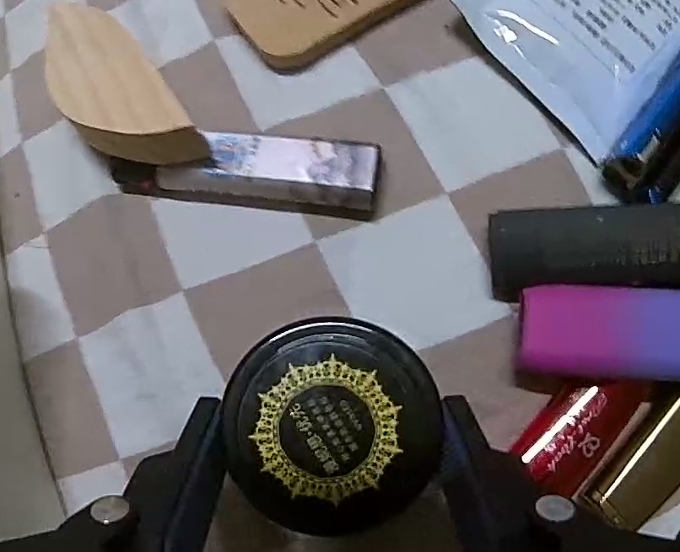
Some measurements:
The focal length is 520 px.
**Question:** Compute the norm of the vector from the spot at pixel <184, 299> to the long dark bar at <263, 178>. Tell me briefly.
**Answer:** roughly 1.6 inches

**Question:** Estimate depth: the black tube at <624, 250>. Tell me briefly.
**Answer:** Looks like 4.7 inches.

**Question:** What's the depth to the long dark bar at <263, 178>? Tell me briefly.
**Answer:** About 5.4 inches.

